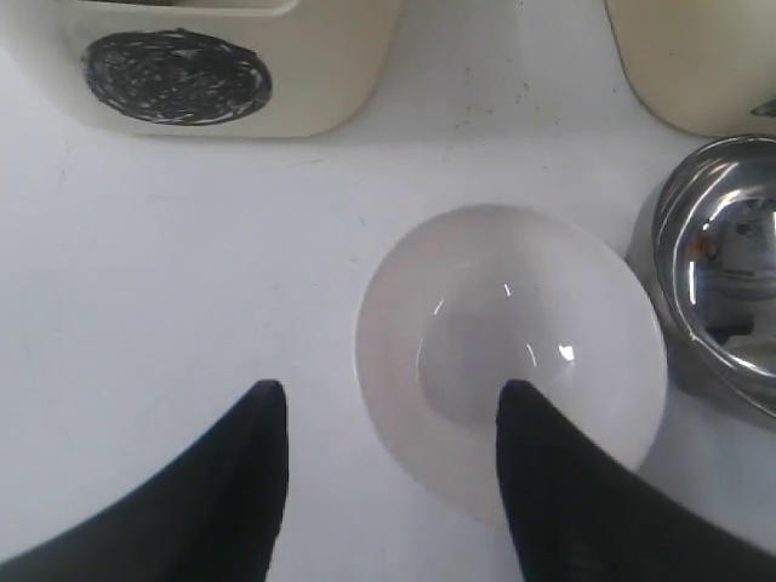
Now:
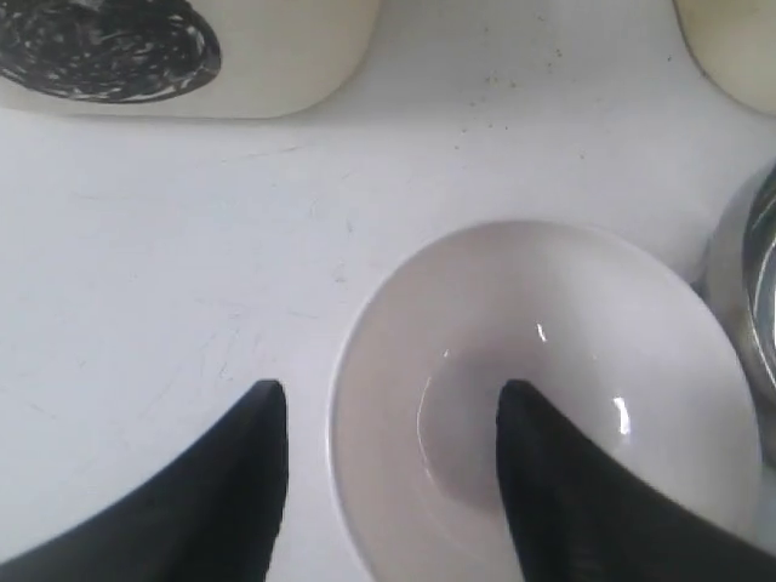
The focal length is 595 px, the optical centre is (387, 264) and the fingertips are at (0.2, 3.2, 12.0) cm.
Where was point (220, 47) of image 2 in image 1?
[272, 84]
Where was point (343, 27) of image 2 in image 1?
[360, 66]
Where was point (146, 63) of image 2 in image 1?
[215, 95]
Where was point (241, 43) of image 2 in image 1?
[287, 80]
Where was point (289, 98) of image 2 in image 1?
[317, 121]
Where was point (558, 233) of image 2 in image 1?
[523, 215]
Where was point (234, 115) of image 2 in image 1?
[274, 135]
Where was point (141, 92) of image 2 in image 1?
[207, 117]
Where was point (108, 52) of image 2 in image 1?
[190, 87]
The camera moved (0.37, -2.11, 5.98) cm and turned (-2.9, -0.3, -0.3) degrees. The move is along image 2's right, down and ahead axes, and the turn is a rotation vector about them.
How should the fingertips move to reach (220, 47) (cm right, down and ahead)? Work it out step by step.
In image 1: (272, 84)
Lens distortion: small
With the camera's turn undone = (272, 84) rotated by (2.9, 0.3, 0.3) degrees = (274, 50)
Parallax in x = 274 − 220 = 54 px
Pixels from centre = 274 − 387 = -113 px
Depth = (focal length × move right − pixels from centre × move ahead) / parallax = (595 × 0.37 − (-113) × 5.98) / 54 = (220.15 − (-675.74)) / 54 = 895.89 / 54 = 16.6 cm
Right of the camera = (x − centre x) × depth / focal length = (220 − 387) × 16.6 / 595 = -4.7 cm
Down from the camera = (y − centre y) × depth / focal length = (47 − 264) × 16.6 / 595 = -6.1 cm
Offset = (right, down, depth) − fingertips = (-4.7, -6.1, 16.6) − (0.2, 3.2, 12.0) = (-4.9, -9.3, 4.6) cm
Would the fingertips close on that exact spot? no
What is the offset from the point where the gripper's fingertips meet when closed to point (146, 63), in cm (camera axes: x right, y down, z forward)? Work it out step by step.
In image 1: (215, 95)
Lens distortion: small
With the camera's turn undone = (215, 95) rotated by (2.9, 0.3, 0.3) degrees = (217, 61)
Parallax in x = 217 − 146 = 71 px
Pixels from centre = 217 − 387 = -170 px
Depth = (focal length × move right − pixels from centre × move ahead) / parallax = (595 × 0.37 − (-170) × 5.98) / 71 = (220.15 − (-1016.6)) / 71 = 1236.75 / 71 = 17.4 cm
Right of the camera = (x − centre x) × depth / focal length = (146 − 387) × 17.4 / 595 = -7.0 cm
Down from the camera = (y − centre y) × depth / focal length = (63 − 264) × 17.4 / 595 = -5.9 cm
Offset = (right, down, depth) − fingertips = (-7.0, -5.9, 17.4) − (0.2, 3.2, 12.0) = (-7.2, -9.1, 5.4) cm
Would the fingertips close on that exact spot? no
